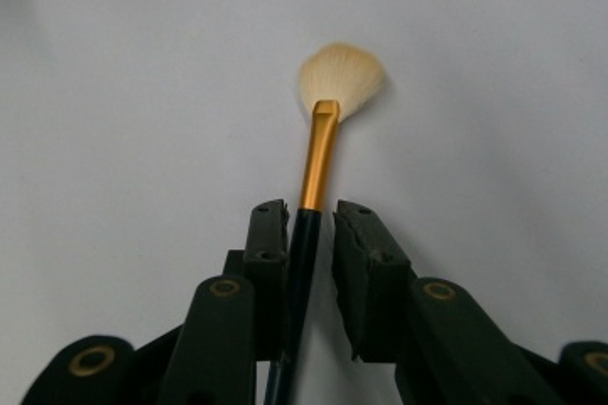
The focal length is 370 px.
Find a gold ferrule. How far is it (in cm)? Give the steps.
Location: (326, 110)
Opposite edges: (312, 208), (328, 101)
Size in the image = sqrt((328 - 312)^2 + (208 - 101)^2) = 108 px
Real size: about 3.4 cm
Distance = focal length * real size / size in the image = 370 * 3.4 / 108 = 11.6 cm
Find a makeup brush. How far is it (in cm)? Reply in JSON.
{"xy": [342, 73], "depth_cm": 11.6}
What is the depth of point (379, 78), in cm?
11.5
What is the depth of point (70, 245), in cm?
12.5
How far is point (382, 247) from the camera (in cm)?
7.3
